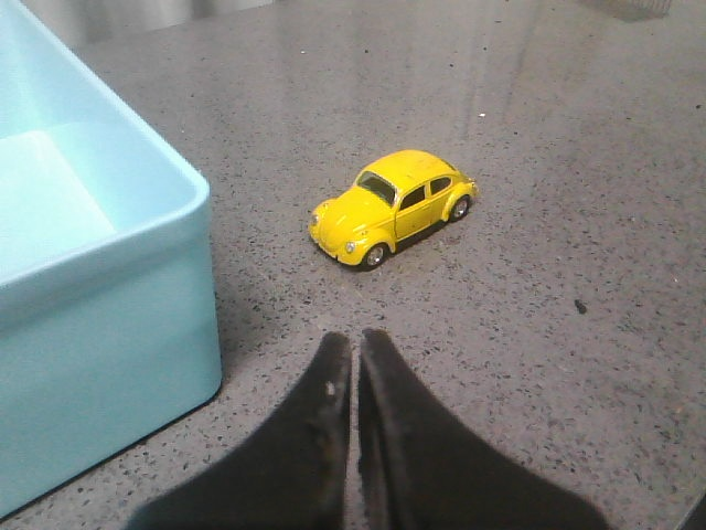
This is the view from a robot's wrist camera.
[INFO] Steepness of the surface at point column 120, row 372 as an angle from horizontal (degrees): 86
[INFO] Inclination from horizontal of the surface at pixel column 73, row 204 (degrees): 1
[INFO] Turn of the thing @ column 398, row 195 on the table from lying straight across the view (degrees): 36
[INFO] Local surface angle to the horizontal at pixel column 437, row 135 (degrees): 0
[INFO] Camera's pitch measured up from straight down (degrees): 48
